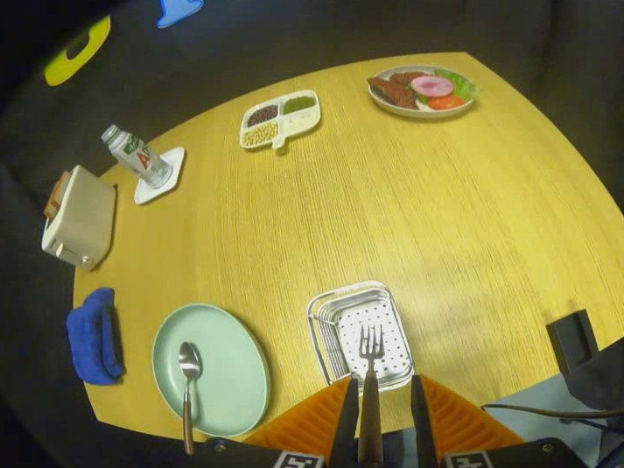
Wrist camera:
the white coaster located at (174,161) z-depth	54 centimeters.
the yellow wooden bench located at (434,208) camera depth	34 centimeters.
more distant: the pale green plate located at (234,355) or the divided white dish located at (281,119)	The divided white dish.
depth order the spoon located at (188,387) vs the spot at (556,292) - farther	The spoon located at (188,387).
relative depth the spot at (224,113) wrt the spot at (515,198)	27 centimeters.
lens-to-spot at (618,252) distance	22 centimeters.
